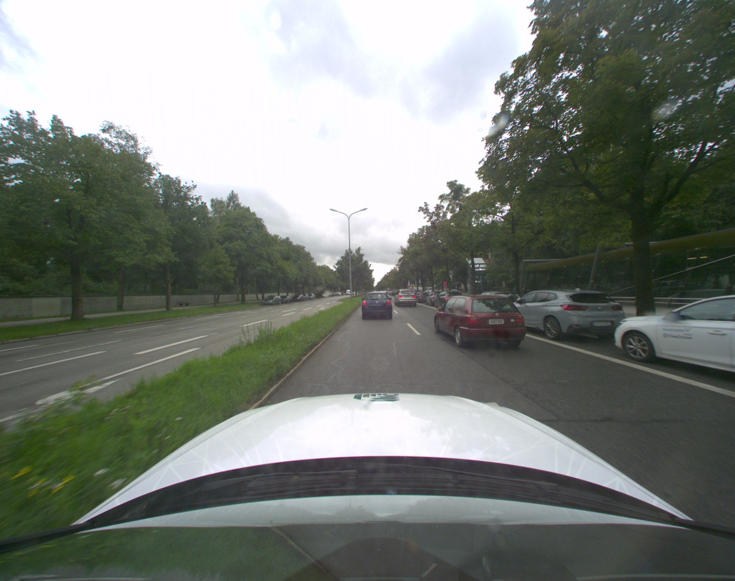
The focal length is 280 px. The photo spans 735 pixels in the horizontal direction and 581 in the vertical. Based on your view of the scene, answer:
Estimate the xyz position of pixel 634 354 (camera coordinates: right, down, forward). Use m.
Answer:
(5.57, 1.37, 5.85)

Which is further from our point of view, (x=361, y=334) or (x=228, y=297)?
(x=228, y=297)

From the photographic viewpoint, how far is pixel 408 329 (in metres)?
10.7

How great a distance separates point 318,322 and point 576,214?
39.0ft

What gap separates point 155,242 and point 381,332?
794 inches

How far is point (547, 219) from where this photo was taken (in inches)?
502

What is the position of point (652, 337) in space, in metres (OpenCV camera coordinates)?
(5.56, 0.95, 5.48)

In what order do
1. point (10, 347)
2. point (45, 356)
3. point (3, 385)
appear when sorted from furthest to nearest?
point (10, 347), point (45, 356), point (3, 385)

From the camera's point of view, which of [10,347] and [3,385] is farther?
[10,347]

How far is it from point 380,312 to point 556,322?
307 inches

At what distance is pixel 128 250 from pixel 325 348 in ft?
56.7

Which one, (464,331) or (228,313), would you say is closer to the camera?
(464,331)

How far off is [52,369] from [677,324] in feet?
42.4

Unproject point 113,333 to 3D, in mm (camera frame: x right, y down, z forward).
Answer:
(-12137, 2079, 12892)

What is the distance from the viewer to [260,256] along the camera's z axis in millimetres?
43781

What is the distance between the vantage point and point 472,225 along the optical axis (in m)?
18.3

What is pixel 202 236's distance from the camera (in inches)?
989

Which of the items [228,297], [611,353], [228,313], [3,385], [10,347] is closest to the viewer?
[3,385]

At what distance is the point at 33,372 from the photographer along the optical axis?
5.95 meters

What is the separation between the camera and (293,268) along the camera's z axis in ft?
168

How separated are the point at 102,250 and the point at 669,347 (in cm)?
2426

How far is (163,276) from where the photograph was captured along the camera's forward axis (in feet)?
142

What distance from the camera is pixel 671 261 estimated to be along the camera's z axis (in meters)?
23.3
